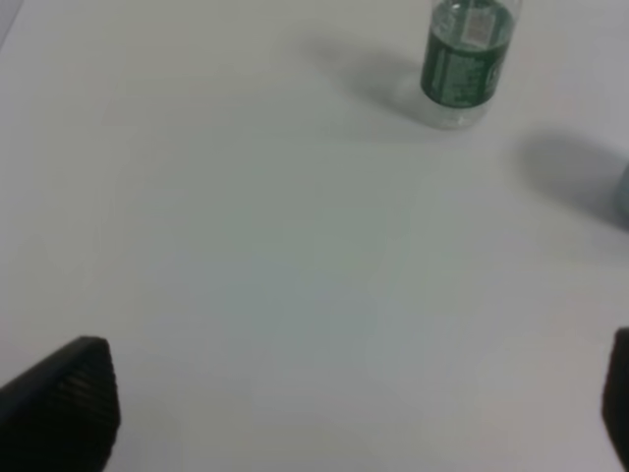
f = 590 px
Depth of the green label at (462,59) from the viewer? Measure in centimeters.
36.2 cm
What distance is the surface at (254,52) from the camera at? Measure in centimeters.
45.2 cm
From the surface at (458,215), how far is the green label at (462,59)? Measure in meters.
0.094 m
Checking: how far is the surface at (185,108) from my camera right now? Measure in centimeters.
41.9 cm
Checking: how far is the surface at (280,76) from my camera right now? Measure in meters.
0.438 m
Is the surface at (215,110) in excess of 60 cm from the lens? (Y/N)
N
